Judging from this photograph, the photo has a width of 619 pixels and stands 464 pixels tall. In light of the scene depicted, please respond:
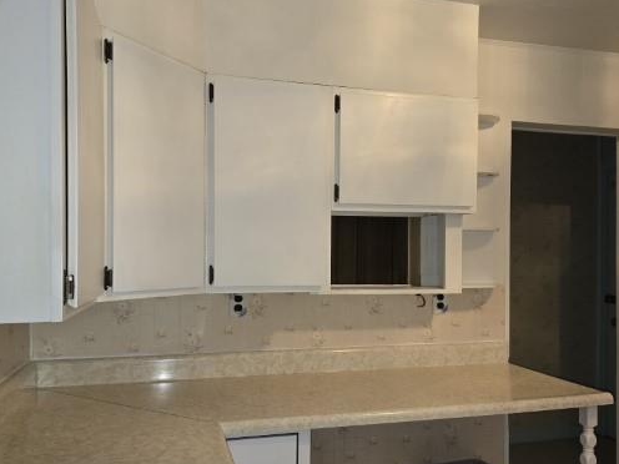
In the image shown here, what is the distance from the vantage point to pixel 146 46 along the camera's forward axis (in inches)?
68.7

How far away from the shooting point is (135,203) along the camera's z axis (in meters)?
1.66

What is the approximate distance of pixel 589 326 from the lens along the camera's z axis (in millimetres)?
4233

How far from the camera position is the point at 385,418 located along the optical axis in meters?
1.78

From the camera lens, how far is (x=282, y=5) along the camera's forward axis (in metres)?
2.10

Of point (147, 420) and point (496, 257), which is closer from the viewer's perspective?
point (147, 420)

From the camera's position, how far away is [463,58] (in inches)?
90.2

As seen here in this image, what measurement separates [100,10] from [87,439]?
1227 mm

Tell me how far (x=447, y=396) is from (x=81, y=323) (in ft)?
4.77

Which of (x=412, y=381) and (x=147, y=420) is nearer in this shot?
(x=147, y=420)

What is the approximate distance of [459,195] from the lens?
7.25 feet

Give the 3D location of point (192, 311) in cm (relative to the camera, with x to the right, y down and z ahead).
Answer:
(-49, 33, 226)

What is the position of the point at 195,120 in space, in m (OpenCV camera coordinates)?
(-0.40, -0.39, 1.93)

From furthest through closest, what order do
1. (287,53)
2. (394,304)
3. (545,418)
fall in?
(545,418)
(394,304)
(287,53)

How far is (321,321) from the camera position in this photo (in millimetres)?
2392

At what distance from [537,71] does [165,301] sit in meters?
2.11

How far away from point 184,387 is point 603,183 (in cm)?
369

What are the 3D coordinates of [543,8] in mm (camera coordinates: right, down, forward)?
(995, -950, 2331)

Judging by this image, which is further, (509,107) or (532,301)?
(532,301)

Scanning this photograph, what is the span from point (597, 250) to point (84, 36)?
4.10 meters

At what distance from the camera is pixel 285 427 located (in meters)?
1.68

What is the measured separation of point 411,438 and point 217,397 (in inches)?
40.6

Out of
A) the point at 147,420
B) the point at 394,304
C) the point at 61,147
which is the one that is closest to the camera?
the point at 61,147
